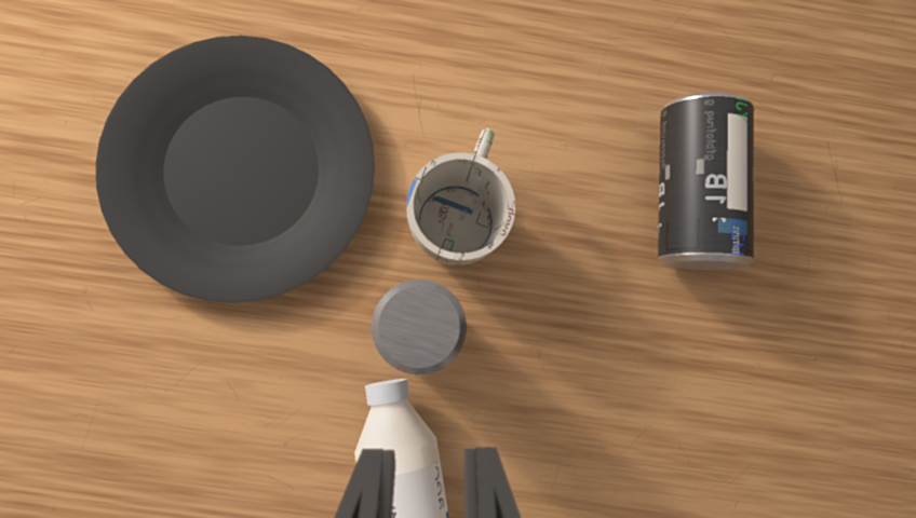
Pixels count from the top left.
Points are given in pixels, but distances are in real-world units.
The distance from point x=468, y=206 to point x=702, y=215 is 16.9 cm.
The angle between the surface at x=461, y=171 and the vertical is 2 deg.
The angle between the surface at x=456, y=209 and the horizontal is 0 deg.
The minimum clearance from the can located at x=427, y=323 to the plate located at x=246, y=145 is 5.2 cm.
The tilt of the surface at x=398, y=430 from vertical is 59 deg.
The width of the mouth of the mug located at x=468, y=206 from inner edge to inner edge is 6.3 cm.
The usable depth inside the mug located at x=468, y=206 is 7.4 cm.
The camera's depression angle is 83 deg.
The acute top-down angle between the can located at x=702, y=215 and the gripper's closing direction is 86 deg.
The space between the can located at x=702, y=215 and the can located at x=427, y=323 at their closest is 15.7 cm.
